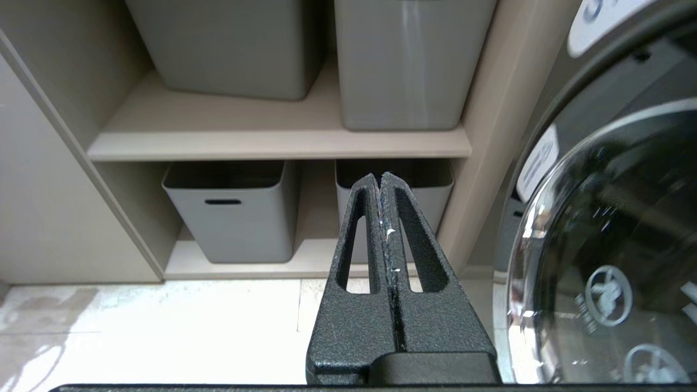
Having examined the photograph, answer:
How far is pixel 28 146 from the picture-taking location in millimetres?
616

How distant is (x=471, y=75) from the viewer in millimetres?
618

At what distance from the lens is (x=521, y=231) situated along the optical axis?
47.2cm

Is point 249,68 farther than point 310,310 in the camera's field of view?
No

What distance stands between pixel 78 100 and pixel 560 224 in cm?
80.0

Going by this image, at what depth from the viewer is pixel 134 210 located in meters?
0.799

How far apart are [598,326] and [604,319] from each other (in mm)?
14

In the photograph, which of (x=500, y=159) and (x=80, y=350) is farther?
(x=80, y=350)

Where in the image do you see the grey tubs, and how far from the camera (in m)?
[226, 209], 0.792 m

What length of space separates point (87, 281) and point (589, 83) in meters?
1.159

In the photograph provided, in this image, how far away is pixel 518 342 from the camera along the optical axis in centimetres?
48.5

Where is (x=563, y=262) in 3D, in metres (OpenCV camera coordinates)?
(0.261, 0.080, 0.422)

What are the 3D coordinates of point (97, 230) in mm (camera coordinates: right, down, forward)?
(-561, 77, 785)

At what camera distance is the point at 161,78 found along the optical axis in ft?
2.780

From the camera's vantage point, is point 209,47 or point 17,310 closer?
point 209,47

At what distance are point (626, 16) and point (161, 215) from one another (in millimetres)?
981

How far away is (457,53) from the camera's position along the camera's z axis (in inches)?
22.88

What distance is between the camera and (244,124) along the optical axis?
72.2 cm
